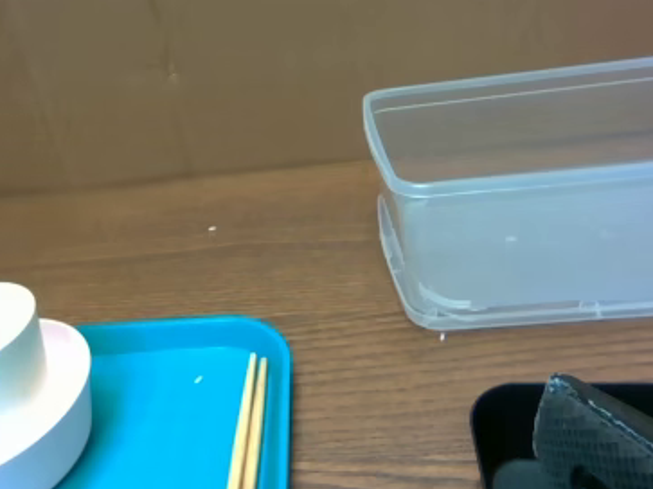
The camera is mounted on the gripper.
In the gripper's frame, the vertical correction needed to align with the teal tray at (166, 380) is 187 millimeters down.
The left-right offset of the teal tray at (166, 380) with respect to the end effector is 57 millimeters left.
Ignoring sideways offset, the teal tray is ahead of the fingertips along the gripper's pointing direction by 209 millimeters.
